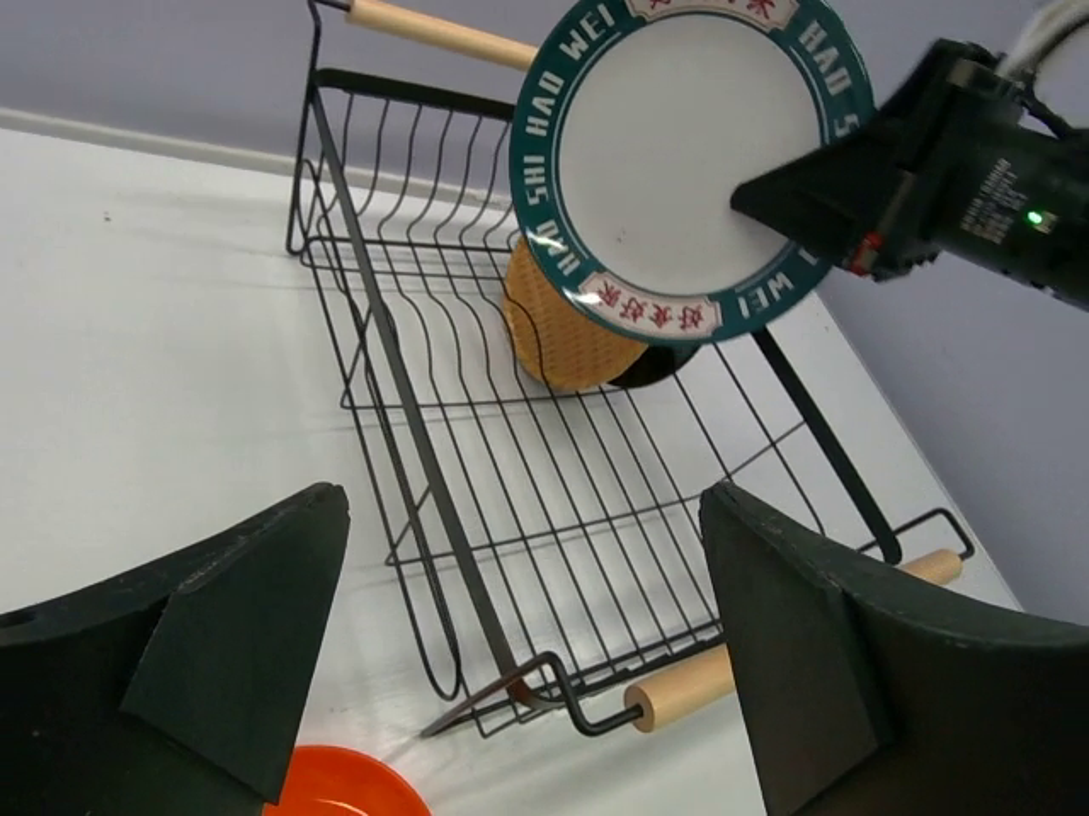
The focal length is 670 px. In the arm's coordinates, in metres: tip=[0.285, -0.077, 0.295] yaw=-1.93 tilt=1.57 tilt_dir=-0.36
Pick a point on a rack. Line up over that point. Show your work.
Rack: pixel (538, 509)
Spot straight below the gripper: (307, 755)
Gap right in the picture: about 0.133 m
Gap up in the picture: about 0.186 m
Picture right, in the arm's axes = (cos(yaw), sin(yaw)) = (cos(-1.93), sin(-1.93)) = (-0.352, -0.936)
Picture up, in the arm's axes = (-sin(yaw), cos(yaw)) = (0.936, -0.352)
Move = gap right * picture right + gap up * picture up = 0.133 * (-0.352, -0.936) + 0.186 * (0.936, -0.352) = (0.127, -0.190) m
Target = tip + move = (0.285, -0.077) + (0.127, -0.190) = (0.412, -0.267) m
Distance to move = sqrt(0.127^2 + (-0.190)^2) = 0.229 m
Lined up before the move (within 0.02 m)? 0.229 >= 0.02, so no
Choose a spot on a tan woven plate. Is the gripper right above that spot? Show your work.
Tan woven plate: pixel (569, 352)
Spot straight below the gripper: (307, 755)
Gap right in the picture: about 0.136 m
Gap up in the picture: about 0.307 m
Picture right, in the arm's axes = (cos(yaw), sin(yaw)) = (cos(-1.93), sin(-1.93)) = (-0.352, -0.936)
Picture up, in the arm's axes = (-sin(yaw), cos(yaw)) = (0.936, -0.352)
Move = gap right * picture right + gap up * picture up = 0.136 * (-0.352, -0.936) + 0.307 * (0.936, -0.352) = (0.239, -0.235) m
Target = tip + move = (0.285, -0.077) + (0.239, -0.235) = (0.524, -0.312) m
Distance to move = sqrt(0.239^2 + (-0.235)^2) = 0.335 m
Lined up (within 0.02 m)? 0.335 >= 0.02, so no
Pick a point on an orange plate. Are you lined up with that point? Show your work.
Orange plate: pixel (330, 781)
Spot straight below the gripper: (307, 755)
Gap right in the picture: about 0.014 m
Gap up in the picture: about -0.013 m
Picture right, in the arm's axes = (cos(yaw), sin(yaw)) = (cos(-1.93), sin(-1.93)) = (-0.352, -0.936)
Picture up, in the arm's axes = (-sin(yaw), cos(yaw)) = (0.936, -0.352)
Move = gap right * picture right + gap up * picture up = 0.014 * (-0.352, -0.936) + (-0.013) * (0.936, -0.352) = (-0.017, -0.009) m
Target = tip + move = (0.285, -0.077) + (-0.017, -0.009) = (0.268, -0.086) m
Distance to move = sqrt((-0.017)^2 + (-0.009)^2) = 0.019 m
Lined up (within 0.02 m)? 0.019 < 0.02, so yes
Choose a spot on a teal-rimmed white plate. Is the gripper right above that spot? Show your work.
Teal-rimmed white plate: pixel (655, 102)
Spot straight below the gripper: (307, 755)
Gap right in the picture: about 0.076 m
Gap up in the picture: about 0.274 m
Picture right, in the arm's axes = (cos(yaw), sin(yaw)) = (cos(-1.93), sin(-1.93)) = (-0.352, -0.936)
Picture up, in the arm's axes = (-sin(yaw), cos(yaw)) = (0.936, -0.352)
Move = gap right * picture right + gap up * picture up = 0.076 * (-0.352, -0.936) + 0.274 * (0.936, -0.352) = (0.230, -0.168) m
Target = tip + move = (0.285, -0.077) + (0.230, -0.168) = (0.515, -0.245) m
Distance to move = sqrt(0.230^2 + (-0.168)^2) = 0.285 m
Lined up (within 0.02 m)? 0.285 >= 0.02, so no
